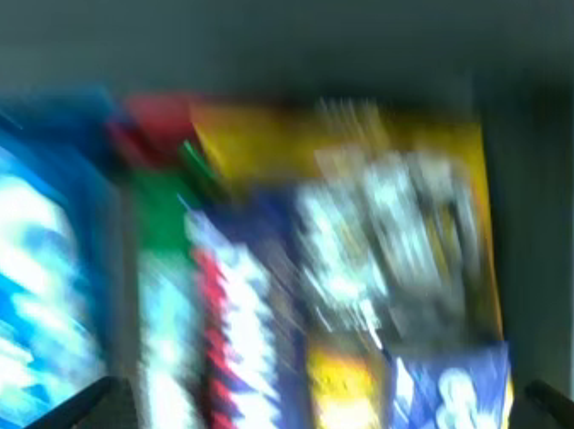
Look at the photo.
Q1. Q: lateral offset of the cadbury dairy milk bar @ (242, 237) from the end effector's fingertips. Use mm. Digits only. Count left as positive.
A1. 21

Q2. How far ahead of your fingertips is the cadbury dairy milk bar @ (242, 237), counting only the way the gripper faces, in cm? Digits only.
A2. 7.3

